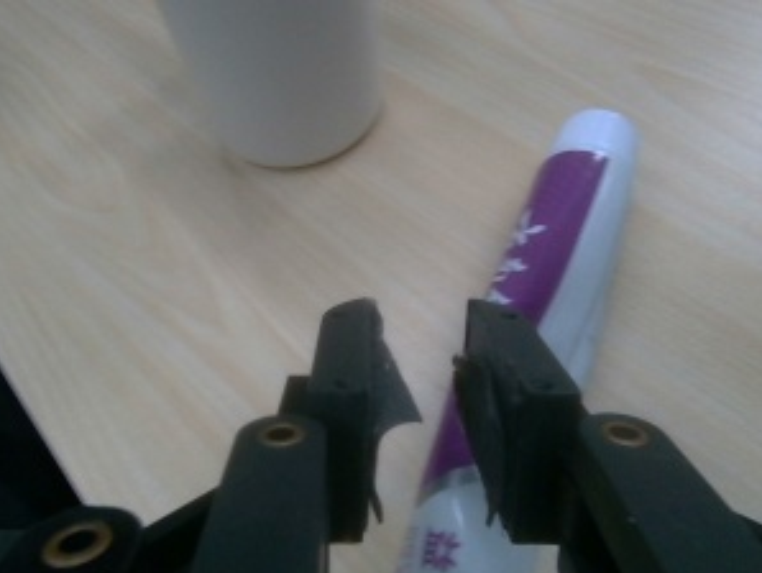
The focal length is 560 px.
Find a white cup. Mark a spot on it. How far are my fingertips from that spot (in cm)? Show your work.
Where the fingertips would meet: at (410, 349), depth ≈ 11.2 cm
White cup: at (274, 78), depth ≈ 17.8 cm
Ahead = object depth - fingertip depth = 17.8 - 11.2 = 6.6 cm
Right of the fingertips ≈ -3.8 cm
Down from the fingertips ≈ -8.2 cm
Total distance = √(ahead² + right² + down²) = √(6.6² + (-3.8)² + (-8.2)²) = 11.2 cm
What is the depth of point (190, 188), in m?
0.221
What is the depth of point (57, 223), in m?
0.221
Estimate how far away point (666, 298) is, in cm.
17.0
